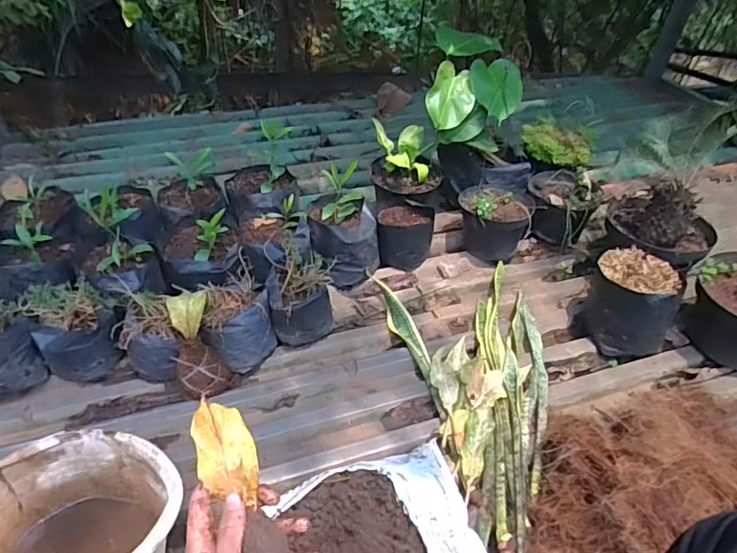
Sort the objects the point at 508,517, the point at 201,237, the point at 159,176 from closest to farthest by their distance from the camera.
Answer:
the point at 508,517 → the point at 201,237 → the point at 159,176

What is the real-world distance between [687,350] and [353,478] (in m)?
0.719

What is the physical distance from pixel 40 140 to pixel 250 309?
107.0 centimetres

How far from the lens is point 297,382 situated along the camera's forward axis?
94.5 centimetres

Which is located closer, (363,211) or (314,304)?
(314,304)

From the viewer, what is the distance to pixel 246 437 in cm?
46.5

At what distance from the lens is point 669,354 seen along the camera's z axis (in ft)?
3.309

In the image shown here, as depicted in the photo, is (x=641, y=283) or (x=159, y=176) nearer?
(x=641, y=283)

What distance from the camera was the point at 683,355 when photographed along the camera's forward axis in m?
1.013

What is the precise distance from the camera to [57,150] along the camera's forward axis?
151.9cm

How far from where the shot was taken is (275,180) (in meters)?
1.144

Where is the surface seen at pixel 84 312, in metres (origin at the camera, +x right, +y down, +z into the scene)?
(-0.487, 0.061, 0.915)

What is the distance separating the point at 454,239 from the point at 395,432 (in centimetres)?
54.1

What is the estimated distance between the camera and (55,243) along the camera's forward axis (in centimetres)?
103.6

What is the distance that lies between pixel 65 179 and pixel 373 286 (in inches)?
35.05

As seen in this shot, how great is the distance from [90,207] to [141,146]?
691mm

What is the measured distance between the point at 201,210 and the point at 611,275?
0.815 m

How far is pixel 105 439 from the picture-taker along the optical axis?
0.677 m

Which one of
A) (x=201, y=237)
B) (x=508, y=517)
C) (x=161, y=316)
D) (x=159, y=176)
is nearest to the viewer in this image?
(x=508, y=517)

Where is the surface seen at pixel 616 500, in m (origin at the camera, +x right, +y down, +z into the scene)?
(0.292, 0.263, 0.618)

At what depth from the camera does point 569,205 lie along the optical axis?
3.945 ft

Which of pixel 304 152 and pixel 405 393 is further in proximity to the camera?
pixel 304 152

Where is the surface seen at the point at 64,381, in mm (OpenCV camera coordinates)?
(-540, 187, 947)
